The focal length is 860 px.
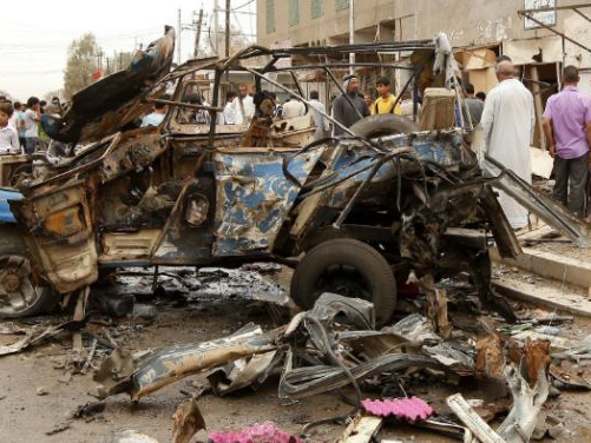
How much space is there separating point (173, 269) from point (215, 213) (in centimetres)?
276

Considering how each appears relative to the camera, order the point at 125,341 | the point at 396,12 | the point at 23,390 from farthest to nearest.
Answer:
the point at 396,12, the point at 125,341, the point at 23,390

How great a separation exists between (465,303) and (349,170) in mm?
1719

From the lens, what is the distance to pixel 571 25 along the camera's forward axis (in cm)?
1812

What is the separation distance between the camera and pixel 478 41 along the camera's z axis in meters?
21.7

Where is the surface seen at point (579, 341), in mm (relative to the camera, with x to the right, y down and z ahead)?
(2131, 901, 6613)

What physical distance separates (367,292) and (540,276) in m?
2.49

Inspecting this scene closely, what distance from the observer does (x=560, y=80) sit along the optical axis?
1742 centimetres

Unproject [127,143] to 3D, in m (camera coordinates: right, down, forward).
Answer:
(-1.43, -0.67, 7.30)

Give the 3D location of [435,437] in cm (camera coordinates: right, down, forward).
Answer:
(77, 119, 476)

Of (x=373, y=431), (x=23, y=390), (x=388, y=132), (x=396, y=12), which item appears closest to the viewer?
(x=373, y=431)

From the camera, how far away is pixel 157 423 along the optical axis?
16.4 ft

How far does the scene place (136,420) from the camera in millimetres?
5050

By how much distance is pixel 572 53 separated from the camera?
58.8 feet

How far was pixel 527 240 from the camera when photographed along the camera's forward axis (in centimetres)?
934

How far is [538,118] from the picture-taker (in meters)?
16.9

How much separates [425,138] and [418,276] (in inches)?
43.4

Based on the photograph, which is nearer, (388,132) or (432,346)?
(432,346)

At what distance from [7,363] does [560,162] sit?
6.39 meters

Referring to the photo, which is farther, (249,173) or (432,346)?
(249,173)

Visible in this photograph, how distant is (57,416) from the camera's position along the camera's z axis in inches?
200

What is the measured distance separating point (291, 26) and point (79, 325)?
36.6 m

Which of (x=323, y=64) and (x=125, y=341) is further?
(x=323, y=64)
